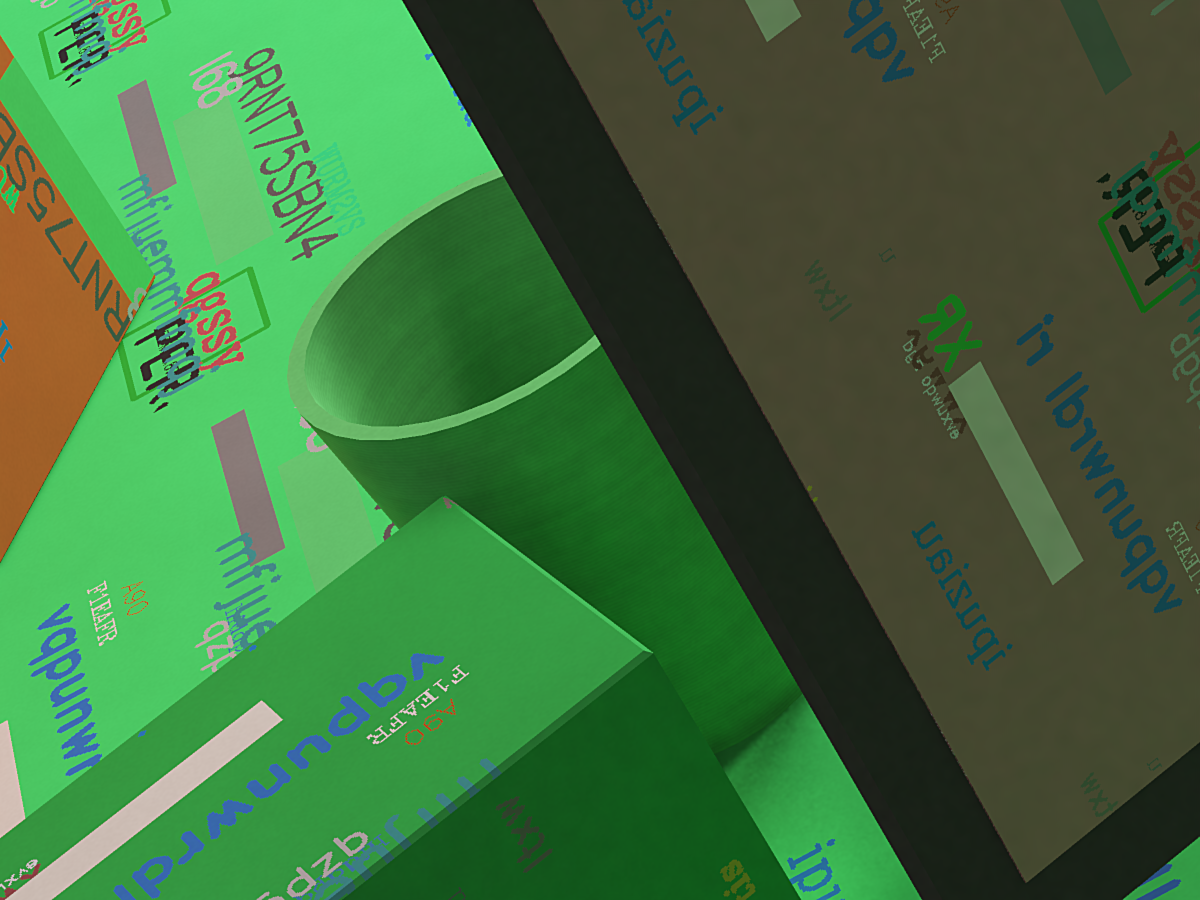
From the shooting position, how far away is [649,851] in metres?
0.608

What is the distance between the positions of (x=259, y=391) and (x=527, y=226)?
15.6cm

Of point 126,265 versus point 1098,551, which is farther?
point 126,265

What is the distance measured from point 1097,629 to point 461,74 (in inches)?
4.03

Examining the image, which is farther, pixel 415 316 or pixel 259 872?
pixel 415 316

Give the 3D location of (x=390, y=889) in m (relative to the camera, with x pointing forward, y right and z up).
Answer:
(0.589, -0.028, -0.059)

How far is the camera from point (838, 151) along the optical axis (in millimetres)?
438

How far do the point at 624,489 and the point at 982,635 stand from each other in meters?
0.199

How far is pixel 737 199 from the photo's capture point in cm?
43.5

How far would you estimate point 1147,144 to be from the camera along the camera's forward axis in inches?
17.95

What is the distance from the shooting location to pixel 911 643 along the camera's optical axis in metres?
0.463

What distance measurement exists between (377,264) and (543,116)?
0.916 ft

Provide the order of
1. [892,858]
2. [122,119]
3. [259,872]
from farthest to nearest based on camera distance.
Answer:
[122,119], [892,858], [259,872]

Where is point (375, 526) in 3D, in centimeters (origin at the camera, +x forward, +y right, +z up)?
(79.3, -4.0, -1.4)

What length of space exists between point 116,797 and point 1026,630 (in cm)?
19.6

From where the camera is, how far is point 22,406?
855mm

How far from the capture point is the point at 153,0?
1003 millimetres

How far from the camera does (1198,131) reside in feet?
1.504

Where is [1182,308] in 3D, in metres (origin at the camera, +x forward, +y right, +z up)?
(0.465, 0.061, 0.015)

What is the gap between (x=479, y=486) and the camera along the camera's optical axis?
2.158 ft

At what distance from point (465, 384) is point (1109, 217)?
265 mm

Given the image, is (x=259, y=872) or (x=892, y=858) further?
(x=892, y=858)

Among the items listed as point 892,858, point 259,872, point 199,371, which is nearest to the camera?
point 259,872
